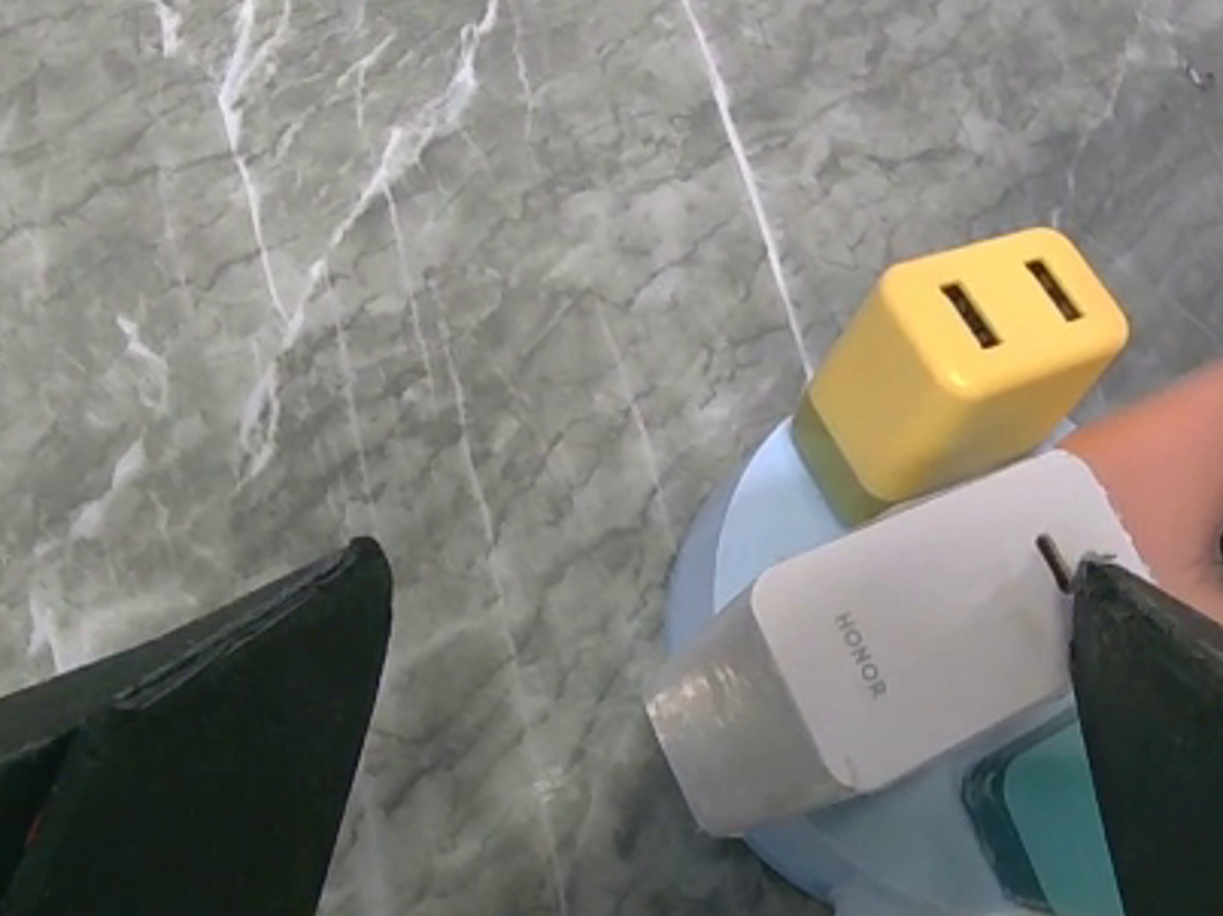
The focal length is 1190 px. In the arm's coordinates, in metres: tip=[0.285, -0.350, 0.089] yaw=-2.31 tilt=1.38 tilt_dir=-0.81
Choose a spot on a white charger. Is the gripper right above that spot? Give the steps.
White charger: at (902, 638)
Going straight down, the gripper lands at: (725, 582)
Offset right in the image ≈ 0.019 m
Offset up in the image ≈ -0.007 m
Image right, in the arm's axes = (cos(yaw), sin(yaw)) = (cos(-2.31), sin(-2.31)) = (-0.674, -0.739)
Image up, in the arm's axes = (-sin(yaw), cos(yaw)) = (0.739, -0.674)
Move = offset right × image right + offset up × image up = 0.019 × (-0.674, -0.739) + (-0.007) × (0.739, -0.674) = (-0.018, -0.009) m
Goal = tip + move = (0.285, -0.350) + (-0.018, -0.009) = (0.267, -0.359) m
Distance to move = √((-0.018)² + (-0.009)²) = 0.02012 m
Lined up (within 0.02 m)? 0.02012 ≥ 0.02, so no
